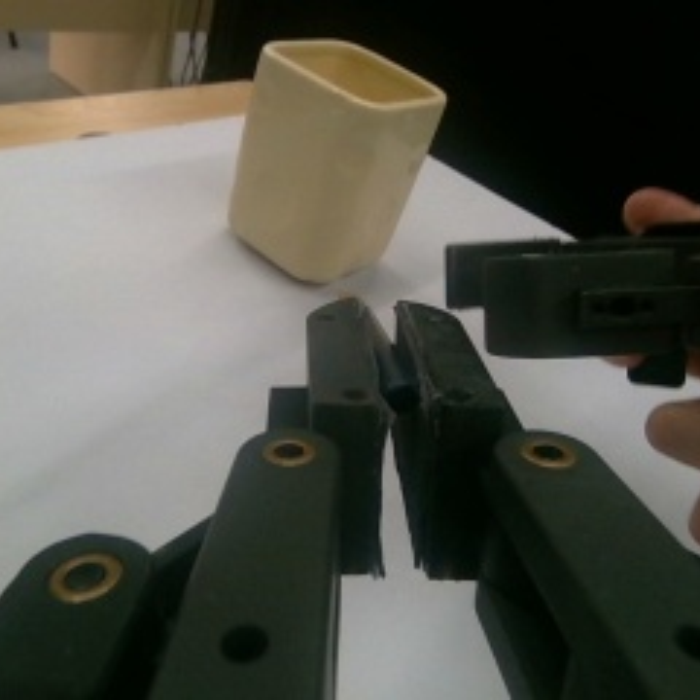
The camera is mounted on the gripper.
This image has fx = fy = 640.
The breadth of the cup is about ninety-eight millimetres.
